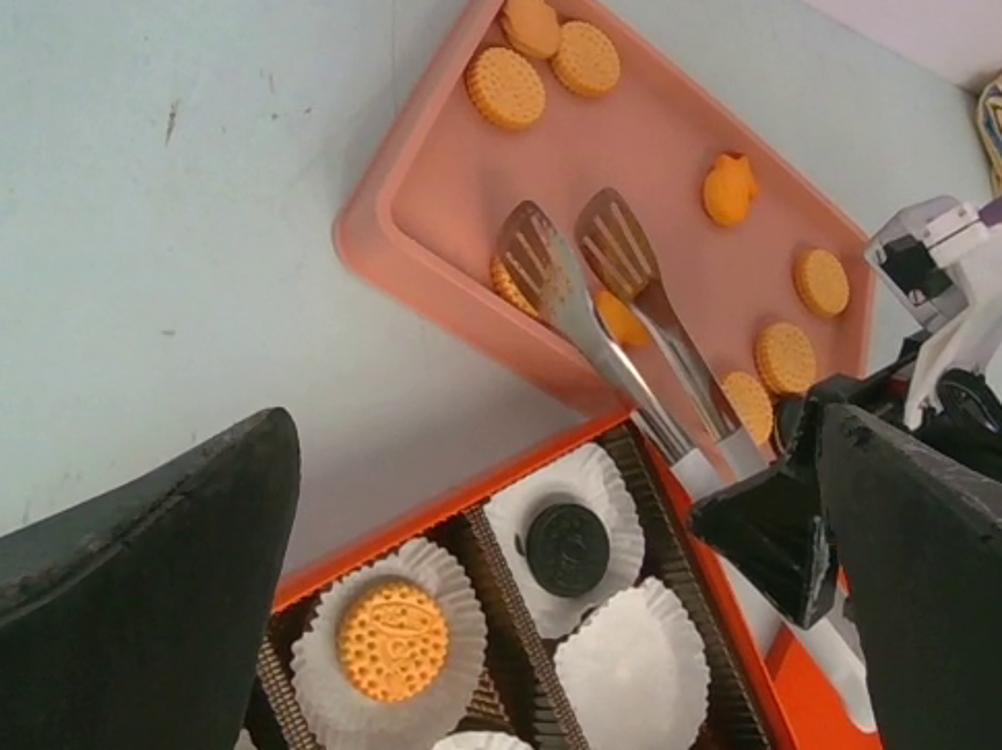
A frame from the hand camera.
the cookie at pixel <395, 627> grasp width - 4.8 cm
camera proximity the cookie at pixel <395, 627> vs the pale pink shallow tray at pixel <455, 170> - The cookie
